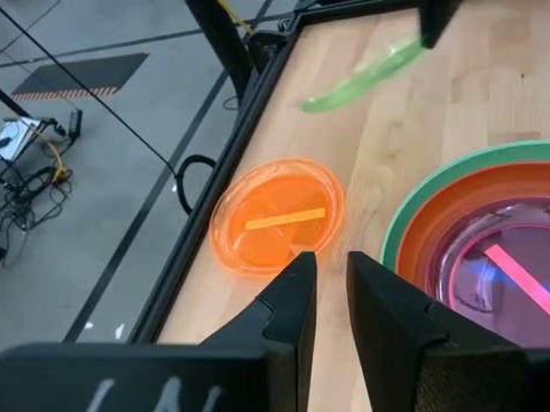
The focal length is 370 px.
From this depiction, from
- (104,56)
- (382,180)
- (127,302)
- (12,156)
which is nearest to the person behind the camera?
(382,180)

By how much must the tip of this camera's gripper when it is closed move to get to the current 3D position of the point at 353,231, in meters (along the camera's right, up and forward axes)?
(0.064, -0.006, 0.268)

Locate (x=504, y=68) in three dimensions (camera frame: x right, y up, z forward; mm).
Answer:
(287, 173, 443)

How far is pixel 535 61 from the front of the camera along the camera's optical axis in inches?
16.98

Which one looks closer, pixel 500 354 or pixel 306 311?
pixel 500 354

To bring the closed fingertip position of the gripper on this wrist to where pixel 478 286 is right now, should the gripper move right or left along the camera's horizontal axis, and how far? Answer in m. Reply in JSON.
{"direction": "right", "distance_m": 0.138}

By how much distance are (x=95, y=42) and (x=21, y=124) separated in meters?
1.697

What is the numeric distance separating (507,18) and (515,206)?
14.11 inches

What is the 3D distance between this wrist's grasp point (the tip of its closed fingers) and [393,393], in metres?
0.043

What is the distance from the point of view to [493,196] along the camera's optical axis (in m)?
0.295

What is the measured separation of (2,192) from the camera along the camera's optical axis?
2401 millimetres

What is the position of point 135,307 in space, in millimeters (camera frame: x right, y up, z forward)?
(-574, -421, 1566)

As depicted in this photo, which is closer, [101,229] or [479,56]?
[479,56]

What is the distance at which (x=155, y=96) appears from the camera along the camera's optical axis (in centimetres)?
272.9

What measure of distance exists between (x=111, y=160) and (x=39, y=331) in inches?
41.79

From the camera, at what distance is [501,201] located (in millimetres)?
292

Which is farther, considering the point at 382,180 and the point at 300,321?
the point at 382,180

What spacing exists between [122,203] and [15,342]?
2.565 ft

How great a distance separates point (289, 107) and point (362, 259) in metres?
0.477

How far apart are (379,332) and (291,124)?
0.467 m

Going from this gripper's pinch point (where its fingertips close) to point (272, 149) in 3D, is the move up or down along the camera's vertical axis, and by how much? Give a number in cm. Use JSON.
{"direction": "up", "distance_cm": 9.7}

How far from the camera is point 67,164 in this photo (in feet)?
8.184

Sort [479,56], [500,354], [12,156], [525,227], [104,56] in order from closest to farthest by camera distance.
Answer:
[500,354]
[525,227]
[479,56]
[12,156]
[104,56]

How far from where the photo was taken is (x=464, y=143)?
1.296ft

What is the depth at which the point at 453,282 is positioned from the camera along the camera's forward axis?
277 mm

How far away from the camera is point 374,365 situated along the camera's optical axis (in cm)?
8.0

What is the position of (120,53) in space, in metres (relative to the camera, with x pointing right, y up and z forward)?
(-1.389, 1.385, 3.448)
